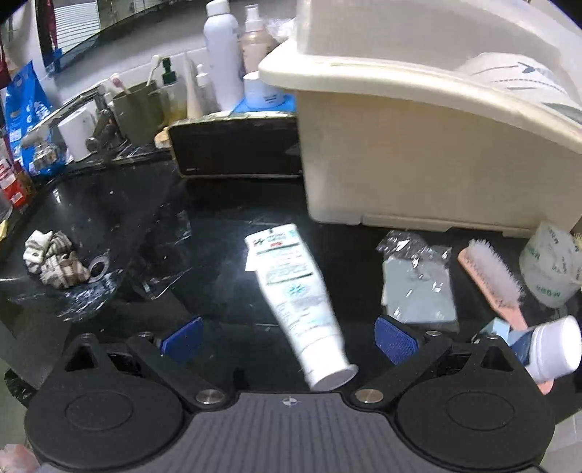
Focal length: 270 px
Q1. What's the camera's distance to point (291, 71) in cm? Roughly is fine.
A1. approximately 13 cm

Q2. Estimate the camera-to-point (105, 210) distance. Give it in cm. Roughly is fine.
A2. approximately 41 cm

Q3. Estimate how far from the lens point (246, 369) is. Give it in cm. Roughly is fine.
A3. approximately 18 cm

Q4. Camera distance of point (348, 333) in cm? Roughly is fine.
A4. approximately 19 cm

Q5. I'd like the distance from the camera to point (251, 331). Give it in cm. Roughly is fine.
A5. approximately 20 cm

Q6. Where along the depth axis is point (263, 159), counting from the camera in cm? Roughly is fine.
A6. approximately 30 cm

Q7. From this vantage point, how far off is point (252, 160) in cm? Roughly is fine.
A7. approximately 30 cm

